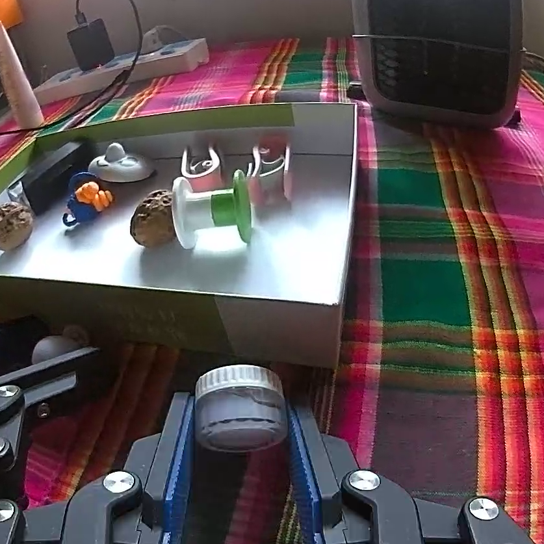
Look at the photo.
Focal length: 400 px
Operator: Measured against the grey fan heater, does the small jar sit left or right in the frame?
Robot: left
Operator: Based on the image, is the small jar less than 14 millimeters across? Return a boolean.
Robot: false
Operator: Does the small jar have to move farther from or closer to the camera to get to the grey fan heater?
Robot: farther
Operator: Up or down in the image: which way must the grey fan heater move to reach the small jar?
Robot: down
